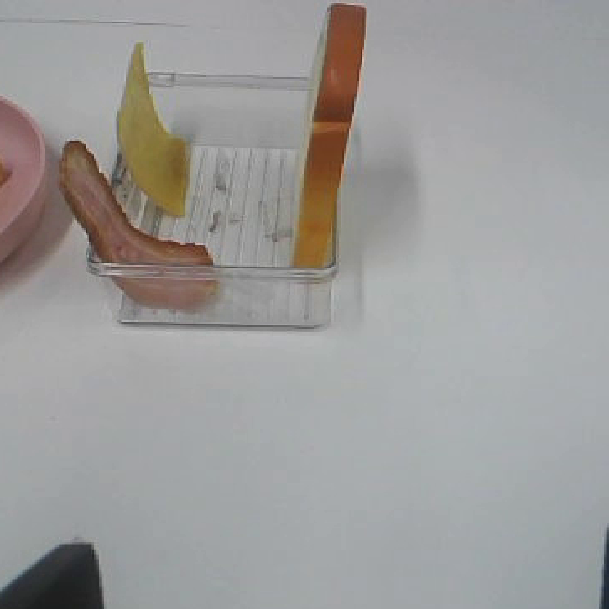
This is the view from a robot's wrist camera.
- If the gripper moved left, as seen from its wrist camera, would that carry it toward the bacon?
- yes
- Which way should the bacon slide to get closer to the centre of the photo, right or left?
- right
